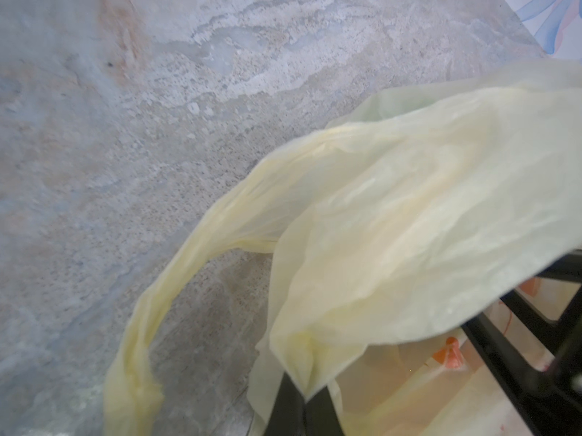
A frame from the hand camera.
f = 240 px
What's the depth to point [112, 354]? 101 mm.
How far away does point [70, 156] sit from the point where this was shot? 109 mm.
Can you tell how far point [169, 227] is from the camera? 118 mm.
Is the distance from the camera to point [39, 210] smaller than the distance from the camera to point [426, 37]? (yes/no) Yes.
